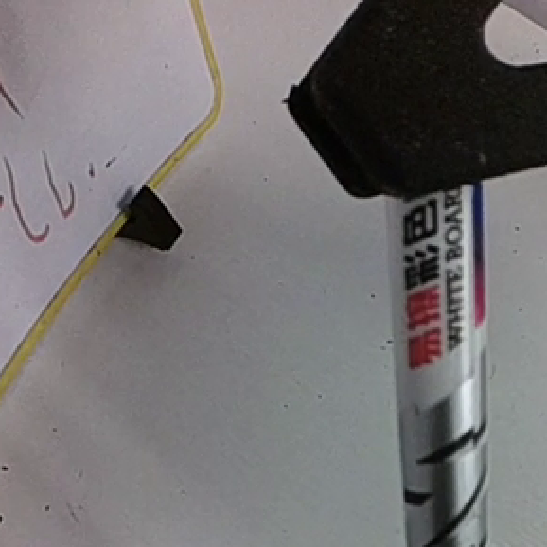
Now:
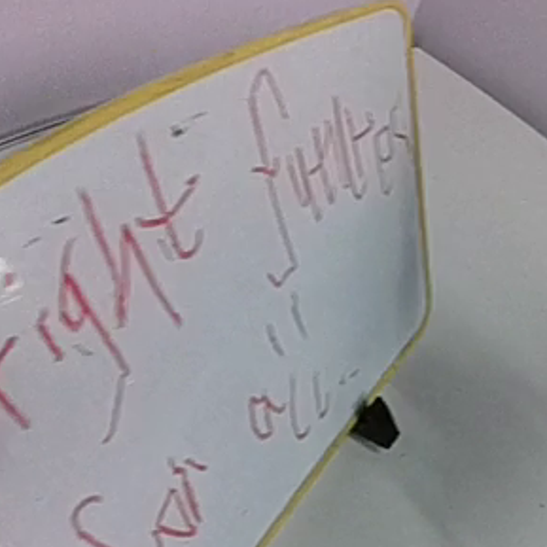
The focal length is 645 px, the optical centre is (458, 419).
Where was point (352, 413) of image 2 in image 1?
[119, 212]
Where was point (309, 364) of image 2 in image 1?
[31, 147]
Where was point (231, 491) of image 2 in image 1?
out of view
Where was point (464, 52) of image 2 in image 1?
out of view
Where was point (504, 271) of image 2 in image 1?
hidden
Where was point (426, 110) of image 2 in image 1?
out of view
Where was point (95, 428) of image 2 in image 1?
out of view
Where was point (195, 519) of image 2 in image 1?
out of view
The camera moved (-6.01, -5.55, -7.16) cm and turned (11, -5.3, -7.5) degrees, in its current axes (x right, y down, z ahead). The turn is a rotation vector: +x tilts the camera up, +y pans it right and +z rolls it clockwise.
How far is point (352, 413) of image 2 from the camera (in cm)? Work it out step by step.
Same point in image 1: (119, 212)
Lens distortion: too large to triangulate
Depth by eye ≈ 35.3 cm
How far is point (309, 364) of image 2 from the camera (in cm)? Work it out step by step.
Same point in image 1: (31, 147)
Lens distortion: too large to triangulate
Depth by eye ≈ 29.4 cm
